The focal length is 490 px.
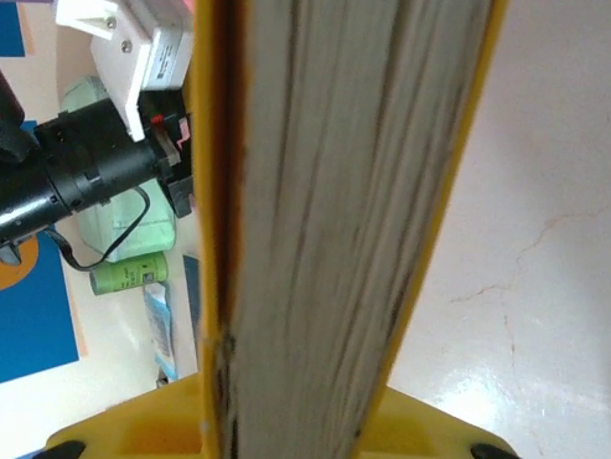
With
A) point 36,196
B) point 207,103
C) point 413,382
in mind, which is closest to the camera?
point 207,103

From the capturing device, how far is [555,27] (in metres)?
0.233

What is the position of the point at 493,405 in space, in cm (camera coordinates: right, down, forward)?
(11.1, 10.4, 29.9)

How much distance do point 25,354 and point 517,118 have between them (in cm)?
80.7

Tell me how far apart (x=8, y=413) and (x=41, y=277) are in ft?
0.723

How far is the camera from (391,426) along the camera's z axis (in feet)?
0.244

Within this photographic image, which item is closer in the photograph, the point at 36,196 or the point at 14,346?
the point at 36,196

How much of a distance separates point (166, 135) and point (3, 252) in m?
0.115

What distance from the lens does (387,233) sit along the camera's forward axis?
5.4 centimetres

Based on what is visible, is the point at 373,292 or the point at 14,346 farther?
the point at 14,346

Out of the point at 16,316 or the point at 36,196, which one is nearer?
the point at 36,196

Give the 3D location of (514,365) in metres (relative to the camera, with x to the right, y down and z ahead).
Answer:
(0.117, 0.076, 0.283)

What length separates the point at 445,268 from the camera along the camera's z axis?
1.019 ft

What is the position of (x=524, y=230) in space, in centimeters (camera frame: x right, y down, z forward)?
(11.5, 0.0, 26.4)

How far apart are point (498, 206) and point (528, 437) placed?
13.1cm

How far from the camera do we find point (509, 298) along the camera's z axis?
279 mm

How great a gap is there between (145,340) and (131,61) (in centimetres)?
74.7

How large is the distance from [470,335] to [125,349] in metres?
0.718

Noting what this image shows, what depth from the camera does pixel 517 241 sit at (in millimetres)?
269

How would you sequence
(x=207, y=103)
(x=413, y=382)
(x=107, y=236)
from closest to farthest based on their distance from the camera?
(x=207, y=103)
(x=413, y=382)
(x=107, y=236)

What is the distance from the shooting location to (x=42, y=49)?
788 mm

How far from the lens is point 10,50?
0.759 metres

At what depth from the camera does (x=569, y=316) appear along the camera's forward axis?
0.832 ft
